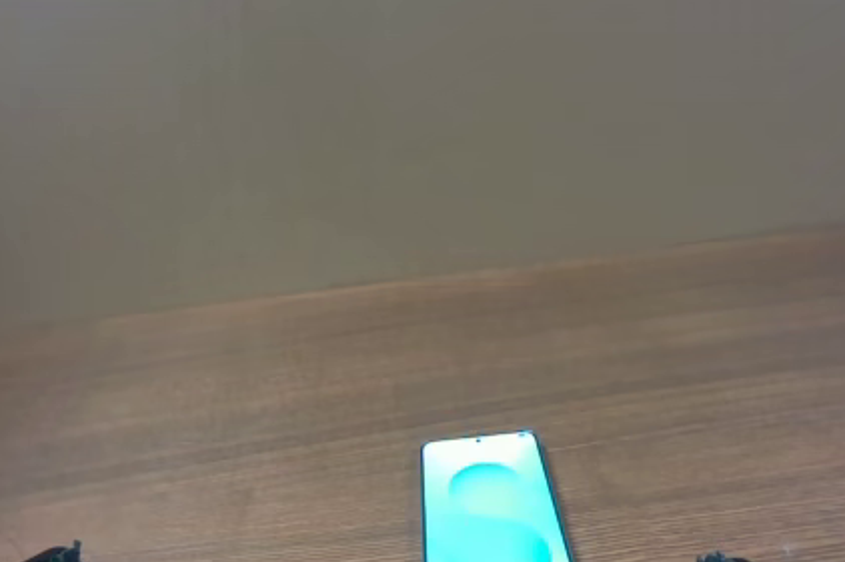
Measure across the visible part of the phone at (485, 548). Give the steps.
Actual size ≈ 6.9 cm
Edge pixels: (424, 554), (568, 542)
Apparent size = sqrt((568 - 424)^2 + (554 - 542)^2) = 144 px
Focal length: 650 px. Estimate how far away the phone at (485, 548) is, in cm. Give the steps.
Distance = focal length * actual size / apparent size = 650 * 6.9 / 144 = 31.1 cm
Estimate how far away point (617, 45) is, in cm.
53.3
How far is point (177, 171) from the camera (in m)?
0.56
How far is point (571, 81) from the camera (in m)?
0.55
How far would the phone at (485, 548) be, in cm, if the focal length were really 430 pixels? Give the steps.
Distance = focal length * actual size / apparent size = 430 * 6.9 / 144 = 20.6 cm
